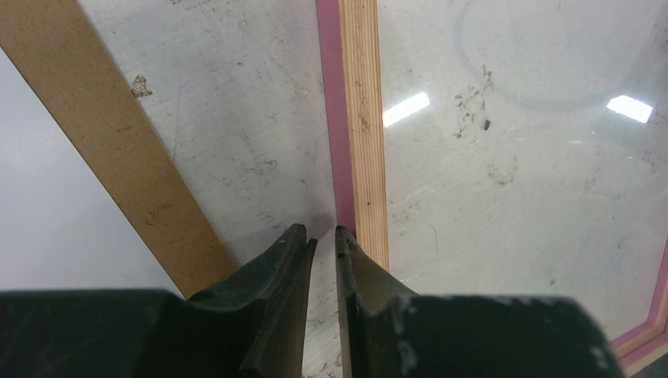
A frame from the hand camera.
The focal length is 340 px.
Operator: the brown backing @ (54, 49) less than 20 cm from the end effector fingertips
Reply YES or NO.
Robot: YES.
